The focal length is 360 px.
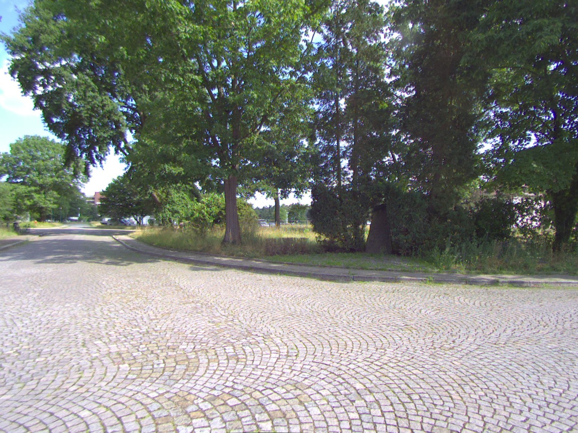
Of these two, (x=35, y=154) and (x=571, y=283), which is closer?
(x=571, y=283)

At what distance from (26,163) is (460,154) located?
7697 cm

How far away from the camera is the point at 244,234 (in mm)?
18707

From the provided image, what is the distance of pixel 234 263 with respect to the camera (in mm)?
12678

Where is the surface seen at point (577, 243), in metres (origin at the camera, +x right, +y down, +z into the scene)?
(11.42, 1.03, 14.78)

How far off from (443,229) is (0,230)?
33425 millimetres

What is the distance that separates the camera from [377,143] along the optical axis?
1661cm

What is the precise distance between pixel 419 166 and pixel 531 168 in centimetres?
384

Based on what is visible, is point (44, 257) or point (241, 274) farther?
point (44, 257)

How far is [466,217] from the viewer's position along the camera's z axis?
14895 millimetres

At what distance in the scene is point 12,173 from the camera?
2692 inches

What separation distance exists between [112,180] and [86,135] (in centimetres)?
3756

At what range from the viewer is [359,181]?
671 inches

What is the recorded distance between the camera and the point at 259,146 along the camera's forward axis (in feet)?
50.5

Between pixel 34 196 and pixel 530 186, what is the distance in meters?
74.6

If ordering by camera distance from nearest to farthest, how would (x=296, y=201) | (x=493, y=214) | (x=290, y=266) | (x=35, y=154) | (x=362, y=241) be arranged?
(x=290, y=266), (x=493, y=214), (x=362, y=241), (x=296, y=201), (x=35, y=154)

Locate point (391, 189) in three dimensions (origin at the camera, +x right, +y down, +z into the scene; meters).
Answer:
(4.40, -1.12, 15.74)

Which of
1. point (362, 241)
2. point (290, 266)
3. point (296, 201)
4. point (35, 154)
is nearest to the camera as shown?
point (290, 266)

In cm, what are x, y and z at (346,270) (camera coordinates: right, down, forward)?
(177, 159, 1102)

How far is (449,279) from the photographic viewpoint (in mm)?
10482

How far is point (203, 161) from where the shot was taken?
54.1 ft

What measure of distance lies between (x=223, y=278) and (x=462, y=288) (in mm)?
5745

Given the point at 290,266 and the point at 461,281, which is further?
the point at 290,266
